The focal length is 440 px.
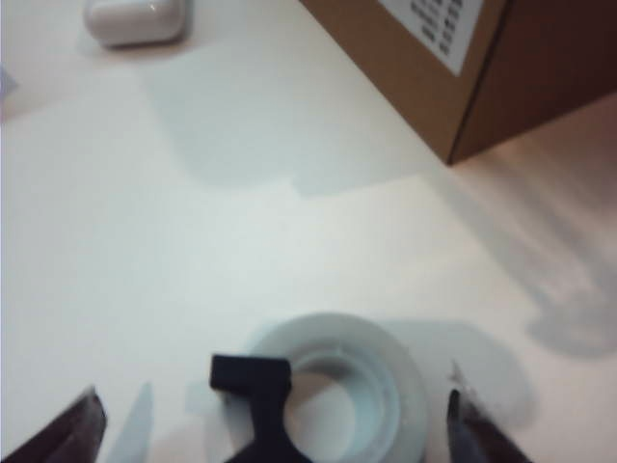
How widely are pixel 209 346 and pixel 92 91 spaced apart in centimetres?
13.2

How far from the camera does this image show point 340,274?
5.62 inches

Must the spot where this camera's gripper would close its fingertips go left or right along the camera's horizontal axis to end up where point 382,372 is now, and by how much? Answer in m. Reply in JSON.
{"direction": "right", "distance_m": 0.028}

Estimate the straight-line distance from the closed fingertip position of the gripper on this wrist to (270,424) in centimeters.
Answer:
1.3

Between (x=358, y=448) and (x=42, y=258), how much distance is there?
118mm

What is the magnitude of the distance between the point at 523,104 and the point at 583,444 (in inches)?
4.23

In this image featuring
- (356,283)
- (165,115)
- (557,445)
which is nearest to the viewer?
(557,445)

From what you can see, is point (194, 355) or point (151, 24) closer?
point (194, 355)

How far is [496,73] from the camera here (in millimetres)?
131

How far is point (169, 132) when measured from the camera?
178 mm

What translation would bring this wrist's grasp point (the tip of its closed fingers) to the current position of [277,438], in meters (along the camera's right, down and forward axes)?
(0.000, 0.011, 0.009)

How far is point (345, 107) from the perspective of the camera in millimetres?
184

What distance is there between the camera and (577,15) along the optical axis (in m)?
0.13

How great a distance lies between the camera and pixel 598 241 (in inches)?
5.80

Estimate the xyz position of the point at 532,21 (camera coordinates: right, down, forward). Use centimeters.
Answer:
(5.9, -5.7, 11.9)

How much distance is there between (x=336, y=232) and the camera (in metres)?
0.15

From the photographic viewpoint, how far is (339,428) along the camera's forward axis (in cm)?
11.8

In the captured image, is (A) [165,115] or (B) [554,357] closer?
(B) [554,357]

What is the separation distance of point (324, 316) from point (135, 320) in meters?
0.06

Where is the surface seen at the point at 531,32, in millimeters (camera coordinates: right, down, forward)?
(60, -56, 123)

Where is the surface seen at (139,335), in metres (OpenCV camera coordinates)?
(-0.054, 0.031, 0.134)

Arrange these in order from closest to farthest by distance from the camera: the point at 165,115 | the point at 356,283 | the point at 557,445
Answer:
the point at 557,445, the point at 356,283, the point at 165,115

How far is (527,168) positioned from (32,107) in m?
0.20

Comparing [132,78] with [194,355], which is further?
[132,78]

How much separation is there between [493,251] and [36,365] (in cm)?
14.6

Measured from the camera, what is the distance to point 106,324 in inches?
5.34
